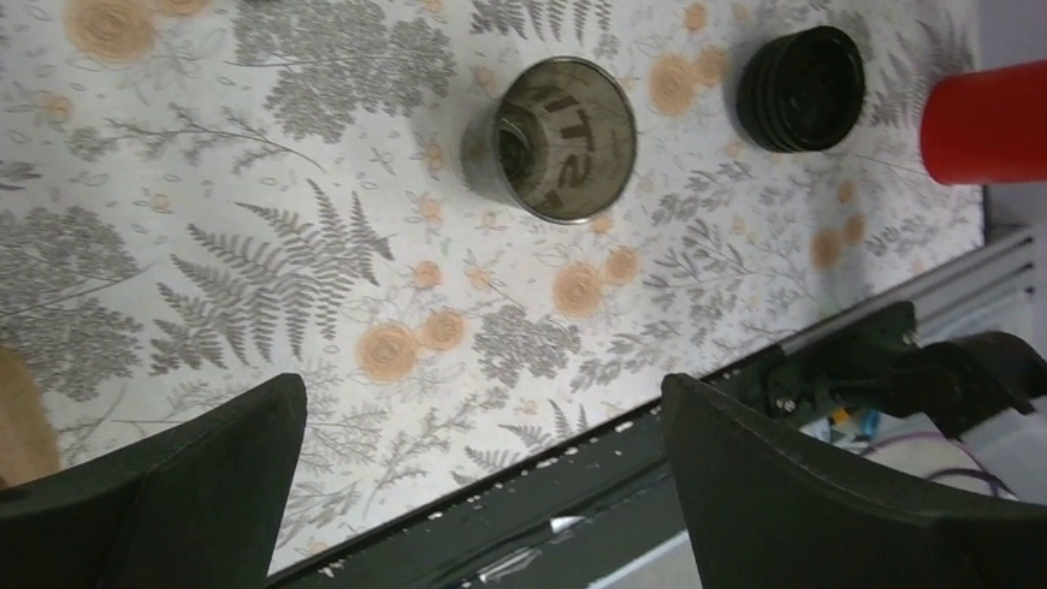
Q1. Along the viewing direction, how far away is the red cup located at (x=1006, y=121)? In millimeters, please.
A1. The depth is 519 mm.

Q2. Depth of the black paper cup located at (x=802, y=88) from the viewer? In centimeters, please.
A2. That's 46.3 cm.

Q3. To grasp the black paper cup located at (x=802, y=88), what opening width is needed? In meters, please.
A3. It measures about 0.097 m.

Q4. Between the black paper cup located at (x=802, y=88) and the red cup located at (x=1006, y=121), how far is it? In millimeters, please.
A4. It comes to 213 mm.

